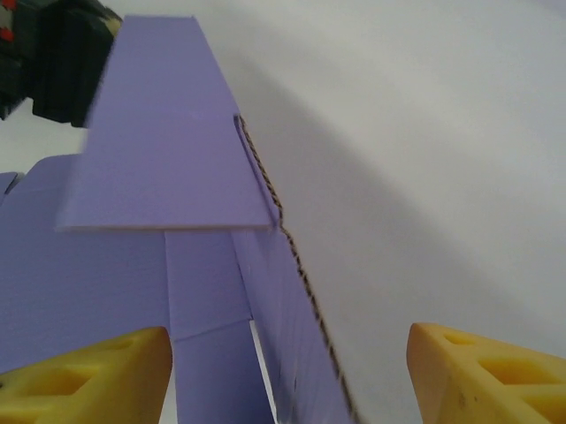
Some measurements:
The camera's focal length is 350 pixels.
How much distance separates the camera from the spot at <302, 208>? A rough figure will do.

10 inches

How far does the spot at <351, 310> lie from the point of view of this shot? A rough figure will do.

9 inches

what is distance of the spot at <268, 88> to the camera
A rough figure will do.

12 inches

